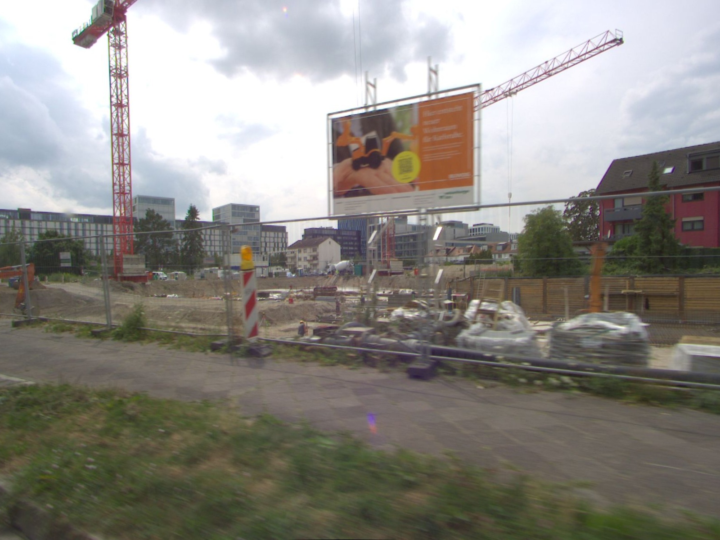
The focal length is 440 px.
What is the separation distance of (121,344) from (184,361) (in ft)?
7.62

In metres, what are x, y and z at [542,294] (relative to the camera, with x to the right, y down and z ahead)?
(15.00, 1.90, 37.14)

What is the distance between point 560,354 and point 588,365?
0.36 metres

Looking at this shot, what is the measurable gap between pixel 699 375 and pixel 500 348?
2356 millimetres

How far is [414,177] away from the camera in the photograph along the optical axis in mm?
8391

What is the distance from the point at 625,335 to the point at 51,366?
25.8 feet

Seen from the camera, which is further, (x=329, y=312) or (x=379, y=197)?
(x=329, y=312)

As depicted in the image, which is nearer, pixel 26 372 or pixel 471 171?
pixel 26 372

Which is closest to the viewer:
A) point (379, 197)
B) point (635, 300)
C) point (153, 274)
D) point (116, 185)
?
point (379, 197)

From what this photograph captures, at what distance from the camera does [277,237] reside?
6714mm

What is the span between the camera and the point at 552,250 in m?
37.8

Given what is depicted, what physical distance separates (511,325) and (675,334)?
2540cm

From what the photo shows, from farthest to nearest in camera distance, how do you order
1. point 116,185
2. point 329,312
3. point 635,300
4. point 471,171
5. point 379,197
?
1. point 116,185
2. point 329,312
3. point 635,300
4. point 379,197
5. point 471,171

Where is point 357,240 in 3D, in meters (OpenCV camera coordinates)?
(-0.04, -0.39, 5.99)

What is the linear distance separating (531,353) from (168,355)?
5359mm

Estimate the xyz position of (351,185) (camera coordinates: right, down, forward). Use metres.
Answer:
(-0.18, -1.65, 9.00)

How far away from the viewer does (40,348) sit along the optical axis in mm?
7515

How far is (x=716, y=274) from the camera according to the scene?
108ft

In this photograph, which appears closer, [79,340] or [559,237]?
[79,340]

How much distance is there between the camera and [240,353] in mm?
6635

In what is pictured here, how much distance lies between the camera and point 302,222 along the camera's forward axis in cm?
629

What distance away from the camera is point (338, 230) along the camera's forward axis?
6.08m

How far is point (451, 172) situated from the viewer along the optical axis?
26.6 feet
